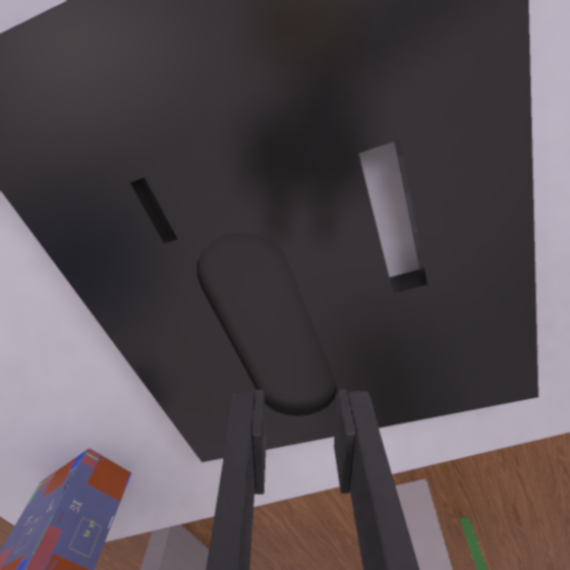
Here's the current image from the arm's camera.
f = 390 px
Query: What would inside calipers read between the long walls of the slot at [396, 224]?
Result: 1.4 cm
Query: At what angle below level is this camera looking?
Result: 58 degrees
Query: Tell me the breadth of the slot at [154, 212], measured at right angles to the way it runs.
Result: 0.6 cm
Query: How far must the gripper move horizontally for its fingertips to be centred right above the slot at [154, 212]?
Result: 6.5 cm
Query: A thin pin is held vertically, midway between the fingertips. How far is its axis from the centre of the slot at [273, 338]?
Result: 3.0 cm
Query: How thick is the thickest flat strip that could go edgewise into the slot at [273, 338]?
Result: 4.0 cm
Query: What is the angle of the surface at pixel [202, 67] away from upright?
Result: 90 degrees
